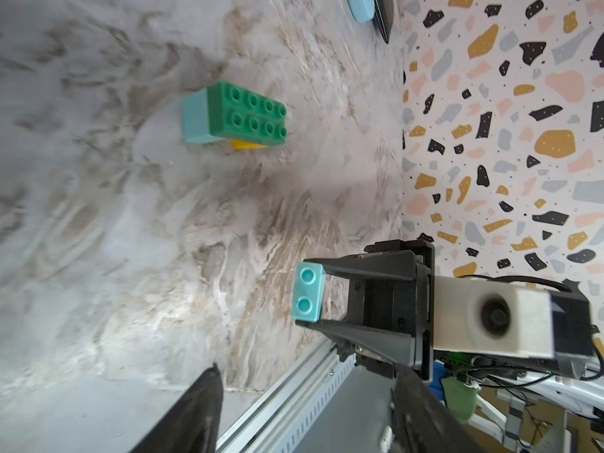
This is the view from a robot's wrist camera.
What's the depth to the small light-blue square lego brick at x=308, y=291 in centimetres? Just the number. 15.6
